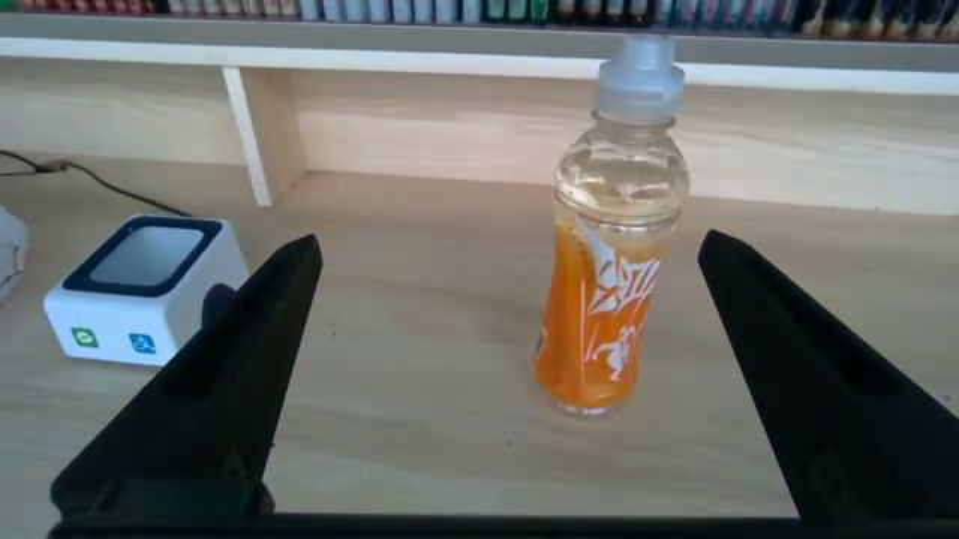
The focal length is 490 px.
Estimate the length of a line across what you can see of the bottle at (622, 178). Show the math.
Physical size ≈ 22.1 cm
Edges: (560, 408), (662, 37)
Apparent size = √((662 - 560)² + (408 - 37)²) = 385 px
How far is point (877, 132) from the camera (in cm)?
51.6
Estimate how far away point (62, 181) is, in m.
0.62
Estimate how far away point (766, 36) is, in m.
0.53
